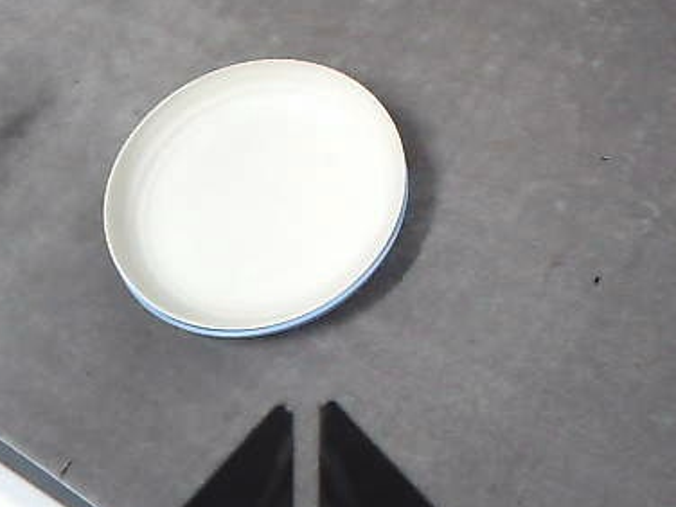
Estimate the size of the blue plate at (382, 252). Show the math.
True size ≈ 20.2 cm
Opposite edges: (106, 248), (403, 149)
Apparent size = √((403 - 106)² + (248 - 149)²) = 313 px
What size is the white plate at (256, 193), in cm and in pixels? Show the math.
True size ≈ 20.2 cm
Opposite edges: (105, 228), (406, 168)
Apparent size = √((406 - 105)² + (228 - 168)²) = 307 px
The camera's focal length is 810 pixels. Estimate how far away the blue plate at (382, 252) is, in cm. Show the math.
Depth = focal length · true size / apparent size = 810 · 20.2 / 313 = 52.3 cm
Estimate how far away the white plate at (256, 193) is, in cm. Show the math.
Depth = focal length · true size / apparent size = 810 · 20.2 / 307 = 53.3 cm
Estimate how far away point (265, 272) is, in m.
0.512
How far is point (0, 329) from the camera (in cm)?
54.9
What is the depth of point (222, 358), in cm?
50.1
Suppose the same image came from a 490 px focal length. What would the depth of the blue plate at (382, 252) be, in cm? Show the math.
Depth = focal length · true size / apparent size = 490 · 20.2 / 313 = 31.6 cm
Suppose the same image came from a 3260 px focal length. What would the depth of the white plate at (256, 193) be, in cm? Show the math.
Depth = focal length · true size / apparent size = 3260 · 20.2 / 307 = 214.5 cm
